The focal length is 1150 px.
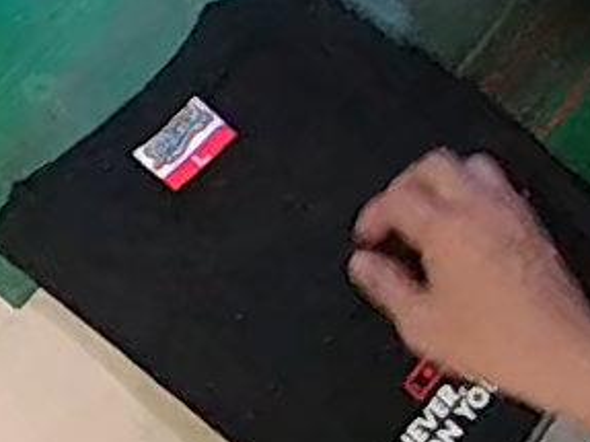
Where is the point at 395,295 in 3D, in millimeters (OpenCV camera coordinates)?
(49, 36, 571)

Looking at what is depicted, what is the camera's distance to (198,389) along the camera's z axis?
618 millimetres

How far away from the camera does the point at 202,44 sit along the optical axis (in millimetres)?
669

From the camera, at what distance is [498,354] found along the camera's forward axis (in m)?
0.540

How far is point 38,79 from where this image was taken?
2.203 feet

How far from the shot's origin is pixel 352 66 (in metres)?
0.661

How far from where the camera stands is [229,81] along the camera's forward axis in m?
0.666

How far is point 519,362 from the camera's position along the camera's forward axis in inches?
21.16

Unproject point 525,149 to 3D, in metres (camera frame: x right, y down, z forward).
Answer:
(0.128, -0.041, 0.653)

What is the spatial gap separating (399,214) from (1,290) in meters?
0.224

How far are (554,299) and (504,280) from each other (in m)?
0.026

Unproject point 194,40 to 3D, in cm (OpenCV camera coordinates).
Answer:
(-5.9, -10.6, 66.8)

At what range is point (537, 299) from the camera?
54.0 centimetres

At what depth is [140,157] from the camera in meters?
0.629
